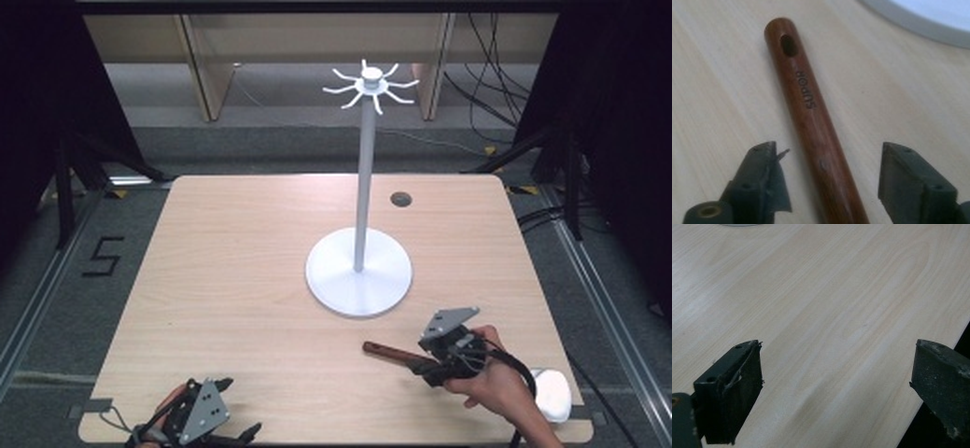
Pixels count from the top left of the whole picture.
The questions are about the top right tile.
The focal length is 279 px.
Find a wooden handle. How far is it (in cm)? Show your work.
Position in the image: (817, 128)
Edge pixels: (802, 144), (835, 132)
Apparent size = sqrt((835 - 802)**2 + (144 - 132)**2) = 35 px
Actual size ~ 1.6 cm
Distance from the camera = focal length * actual size / apparent size = 279 * 1.6 / 35 = 12.8 cm
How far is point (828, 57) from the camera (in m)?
0.158
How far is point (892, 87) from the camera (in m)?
0.153
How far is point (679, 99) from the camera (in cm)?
15.0
